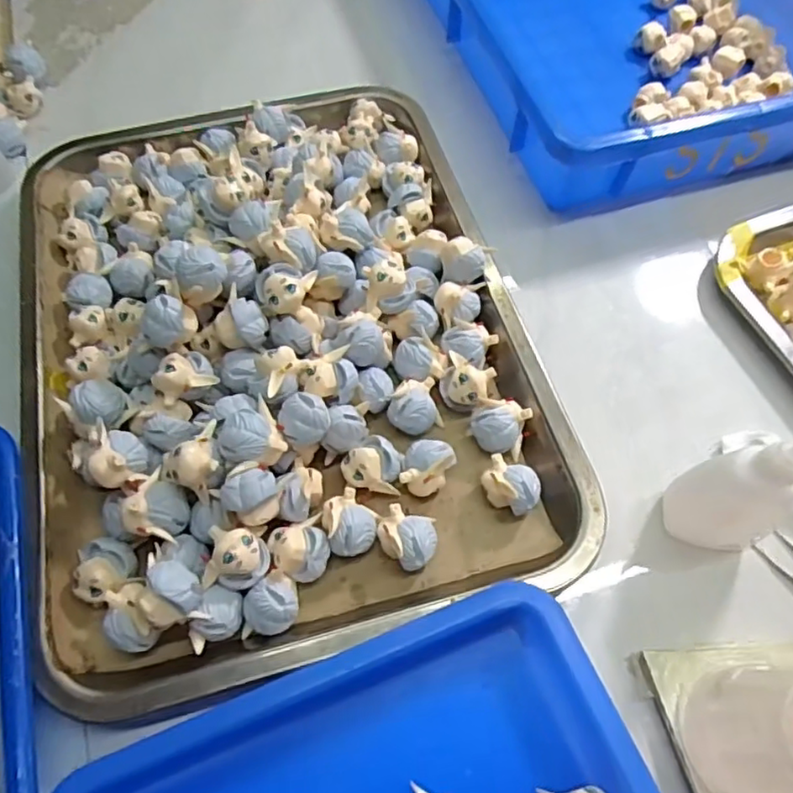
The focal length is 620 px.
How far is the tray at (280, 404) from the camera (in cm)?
33.3
